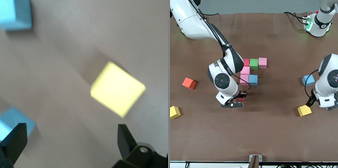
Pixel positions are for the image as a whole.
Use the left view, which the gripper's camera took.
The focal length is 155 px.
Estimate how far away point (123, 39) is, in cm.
28.5
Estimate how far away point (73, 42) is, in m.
0.296
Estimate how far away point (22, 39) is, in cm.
30.7
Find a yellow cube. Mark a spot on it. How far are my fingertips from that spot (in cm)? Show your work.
Where the fingertips would meet: at (72, 132), depth ~ 16.4 cm
Yellow cube: at (117, 89), depth ~ 23.8 cm
Ahead = object depth - fingertip depth = 23.8 - 16.4 = 7.4 cm
Right of the fingertips ~ 6.5 cm
Down from the fingertips ~ -3.9 cm
Distance = sqrt(ahead**2 + right**2 + down**2) = sqrt(7.4**2 + 6.5**2 + (-3.9)**2) = 10.6 cm
